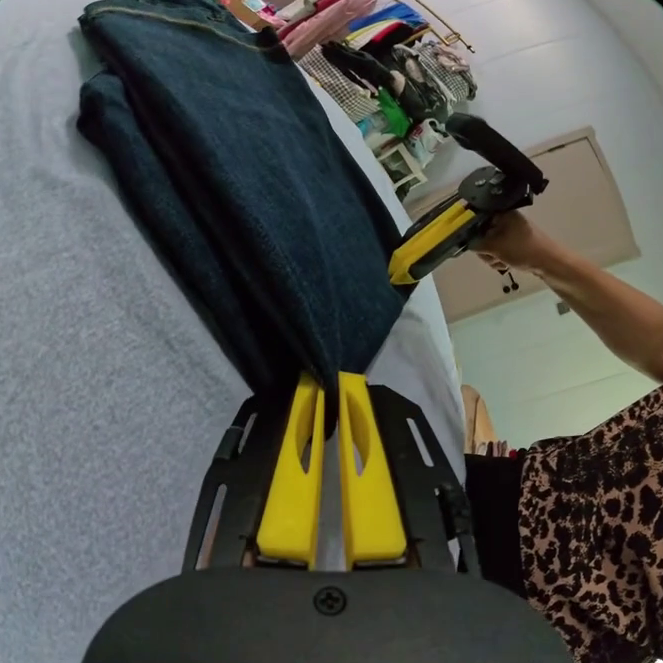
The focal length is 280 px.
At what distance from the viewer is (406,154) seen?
1658mm

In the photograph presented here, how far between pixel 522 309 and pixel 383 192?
7.160 feet

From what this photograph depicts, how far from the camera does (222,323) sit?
12.8cm

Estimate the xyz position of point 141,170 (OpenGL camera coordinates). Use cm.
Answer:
(-8.5, 7.8, -10.3)

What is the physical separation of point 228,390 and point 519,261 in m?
0.308

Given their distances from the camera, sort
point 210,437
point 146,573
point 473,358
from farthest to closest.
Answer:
1. point 473,358
2. point 210,437
3. point 146,573

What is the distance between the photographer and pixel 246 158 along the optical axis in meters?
0.161

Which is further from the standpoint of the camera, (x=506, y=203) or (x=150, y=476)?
(x=506, y=203)

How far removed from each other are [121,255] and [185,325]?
43 mm

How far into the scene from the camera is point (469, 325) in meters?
2.328

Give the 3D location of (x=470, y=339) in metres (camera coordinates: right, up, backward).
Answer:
(1.205, -0.036, -2.302)

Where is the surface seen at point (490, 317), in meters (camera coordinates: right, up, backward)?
(1.363, 0.162, -2.237)

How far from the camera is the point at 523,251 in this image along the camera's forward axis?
0.848 ft

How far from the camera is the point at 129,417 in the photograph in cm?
8.3

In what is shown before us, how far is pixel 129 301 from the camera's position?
0.324 ft

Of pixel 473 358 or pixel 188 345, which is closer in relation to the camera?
pixel 188 345

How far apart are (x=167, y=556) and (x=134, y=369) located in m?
0.071

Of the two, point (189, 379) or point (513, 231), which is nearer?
point (189, 379)

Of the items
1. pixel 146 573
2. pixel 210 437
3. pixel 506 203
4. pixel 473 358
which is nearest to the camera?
pixel 146 573

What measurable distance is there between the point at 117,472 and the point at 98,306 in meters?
0.062

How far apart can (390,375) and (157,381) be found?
205 mm

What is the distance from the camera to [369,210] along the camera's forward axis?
0.310 metres

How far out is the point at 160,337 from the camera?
105 millimetres
